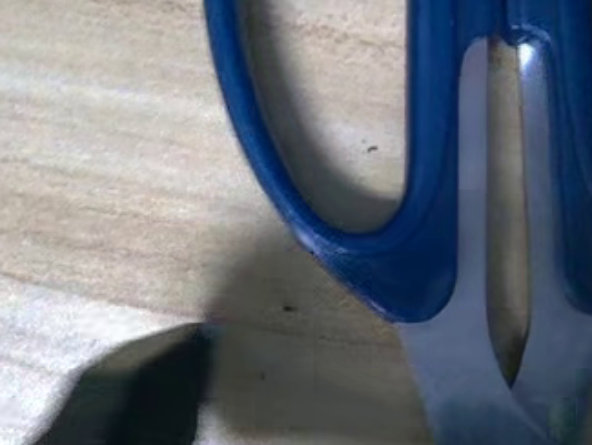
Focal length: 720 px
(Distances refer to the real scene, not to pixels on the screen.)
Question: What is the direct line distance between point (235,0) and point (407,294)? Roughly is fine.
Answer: 5 cm.

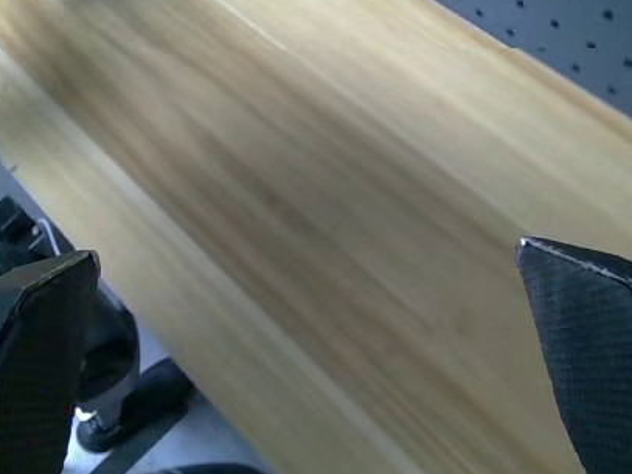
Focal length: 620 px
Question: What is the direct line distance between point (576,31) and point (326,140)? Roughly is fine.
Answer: 16 cm.

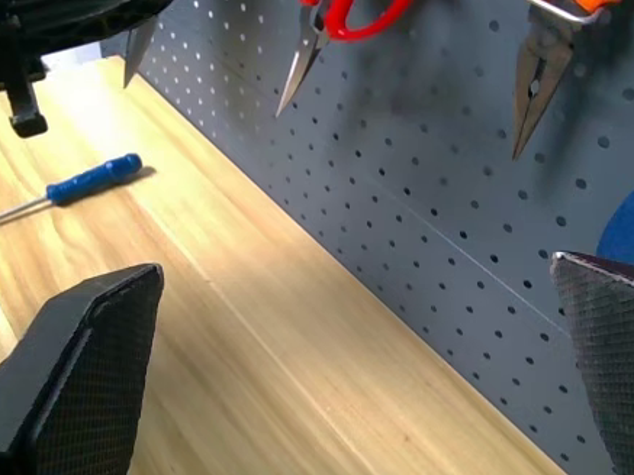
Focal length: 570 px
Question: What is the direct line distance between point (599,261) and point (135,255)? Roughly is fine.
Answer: 43 cm.

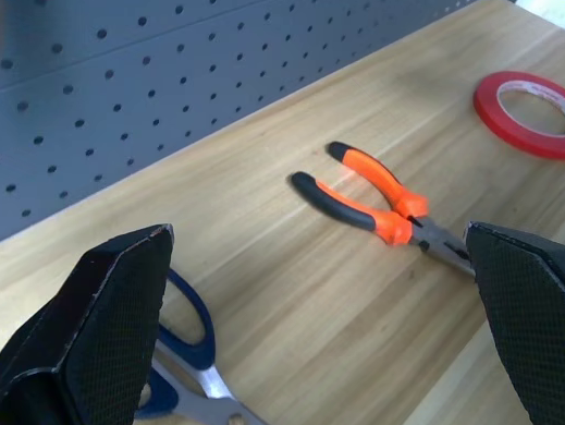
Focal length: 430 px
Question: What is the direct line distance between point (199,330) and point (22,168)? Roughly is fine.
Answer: 15 cm.

